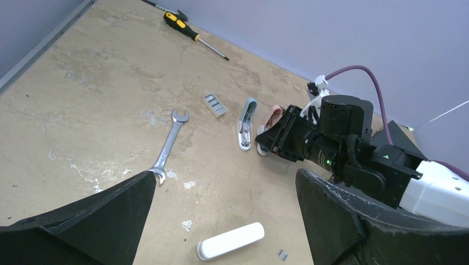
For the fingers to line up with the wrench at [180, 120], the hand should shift 0.109 m to the left.
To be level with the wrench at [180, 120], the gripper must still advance 0.265 m.
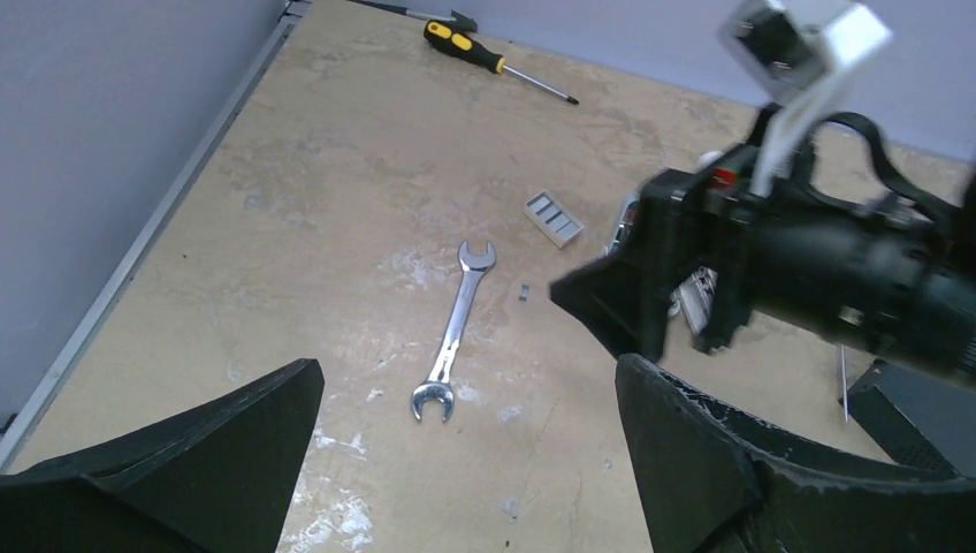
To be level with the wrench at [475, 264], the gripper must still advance 0.233 m.
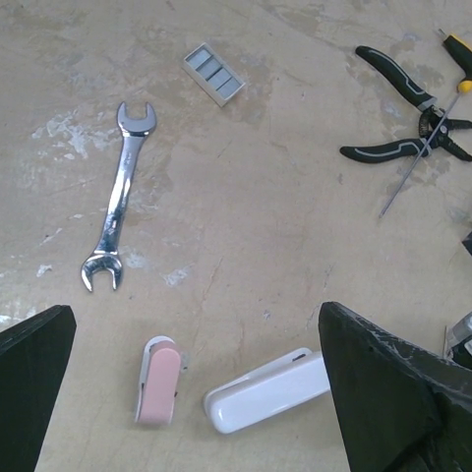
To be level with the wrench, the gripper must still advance 0.244 m.
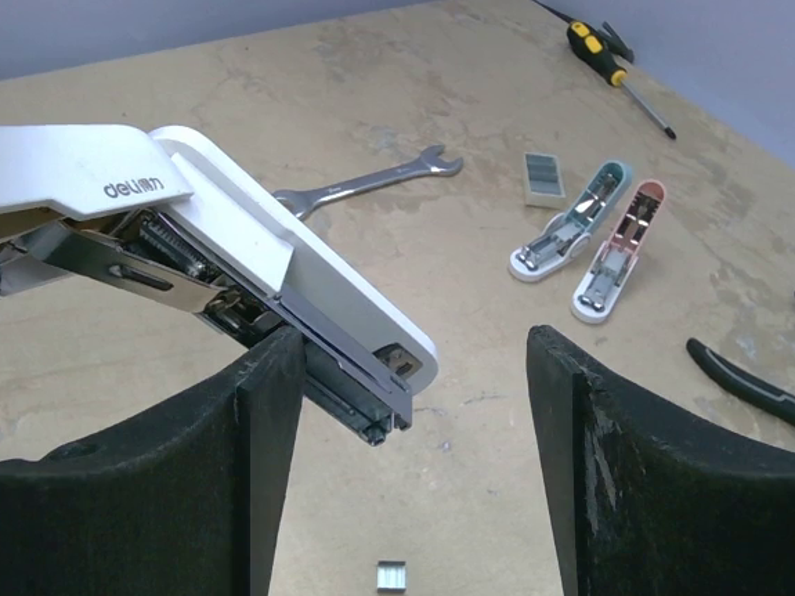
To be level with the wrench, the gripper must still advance 0.266 m.
